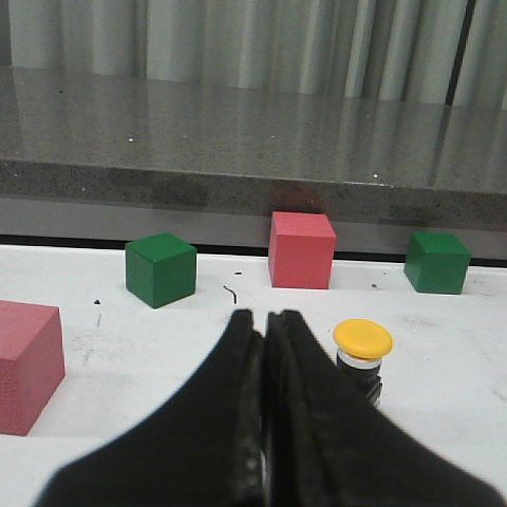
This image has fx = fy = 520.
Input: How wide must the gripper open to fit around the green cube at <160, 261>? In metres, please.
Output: To grasp the green cube at <160, 261>, the gripper must open about 0.065 metres.
